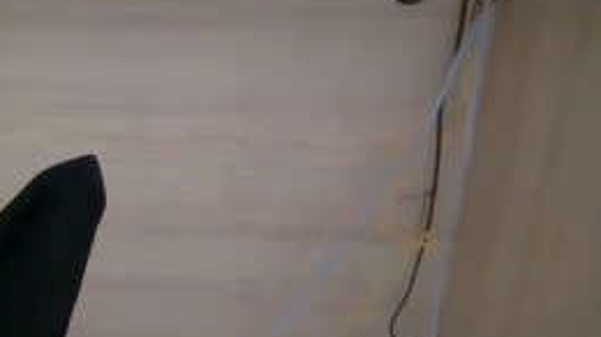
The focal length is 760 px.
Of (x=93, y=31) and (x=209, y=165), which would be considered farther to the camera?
(x=209, y=165)

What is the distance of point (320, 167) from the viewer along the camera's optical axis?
3.272 ft

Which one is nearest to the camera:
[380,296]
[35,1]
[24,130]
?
[35,1]

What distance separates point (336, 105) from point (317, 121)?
1.29 inches

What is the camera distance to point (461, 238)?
3.240 ft

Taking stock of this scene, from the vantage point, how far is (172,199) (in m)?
1.04

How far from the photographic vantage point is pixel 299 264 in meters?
1.11

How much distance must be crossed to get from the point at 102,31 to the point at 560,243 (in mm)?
556

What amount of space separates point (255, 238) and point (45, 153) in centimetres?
29.6

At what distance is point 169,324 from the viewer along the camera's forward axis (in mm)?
1205

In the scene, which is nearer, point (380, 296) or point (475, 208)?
point (475, 208)

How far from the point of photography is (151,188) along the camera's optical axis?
1.03m

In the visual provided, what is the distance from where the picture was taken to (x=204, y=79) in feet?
3.02

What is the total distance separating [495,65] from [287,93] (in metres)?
0.25

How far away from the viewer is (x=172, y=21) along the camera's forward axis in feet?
2.88

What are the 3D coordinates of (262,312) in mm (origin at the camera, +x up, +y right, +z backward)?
(-221, -58, -1179)

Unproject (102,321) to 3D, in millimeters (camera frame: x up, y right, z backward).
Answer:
(-238, -304, -1203)

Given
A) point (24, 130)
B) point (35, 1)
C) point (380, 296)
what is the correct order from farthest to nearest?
point (380, 296), point (24, 130), point (35, 1)

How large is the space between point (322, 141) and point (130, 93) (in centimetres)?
23.8

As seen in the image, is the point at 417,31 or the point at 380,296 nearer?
the point at 417,31

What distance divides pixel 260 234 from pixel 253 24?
12.71 inches

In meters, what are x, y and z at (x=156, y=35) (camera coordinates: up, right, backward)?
(0.148, -0.161, -0.888)

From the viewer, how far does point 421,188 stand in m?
0.99
